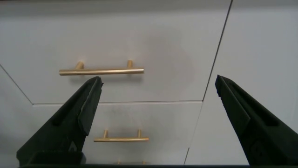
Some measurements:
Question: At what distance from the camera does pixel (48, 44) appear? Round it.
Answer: Pixel (48, 44) sits 24 cm from the camera.

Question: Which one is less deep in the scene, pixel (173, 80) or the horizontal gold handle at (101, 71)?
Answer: In the depth comparison of pixel (173, 80) and the horizontal gold handle at (101, 71), the closer one is the horizontal gold handle at (101, 71).

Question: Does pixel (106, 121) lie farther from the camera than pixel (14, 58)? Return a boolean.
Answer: true

